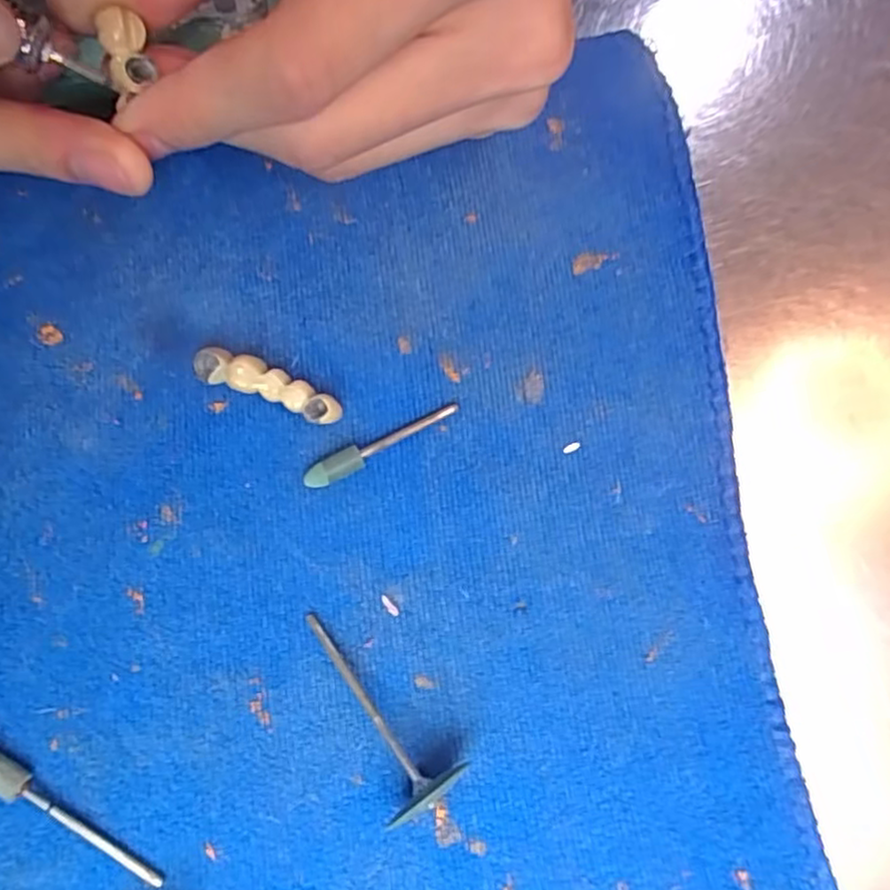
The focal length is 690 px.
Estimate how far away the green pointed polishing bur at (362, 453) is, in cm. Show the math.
Endpoints: (302, 483), (459, 404)
Real size ≈ 4.2 cm
Apparent size = √((459 - 302)² + (483 - 404)²) = 176 px
Depth = focal length × real size / apparent size = 690 × 4.2 / 176 = 16.5 cm
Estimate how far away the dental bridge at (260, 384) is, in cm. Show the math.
Endpoints: (194, 356), (342, 413)
Real size ≈ 3.9 cm
Apparent size = √((342 - 194)² + (413 - 356)²) = 159 px
Depth = focal length × real size / apparent size = 690 × 3.9 / 159 = 16.9 cm
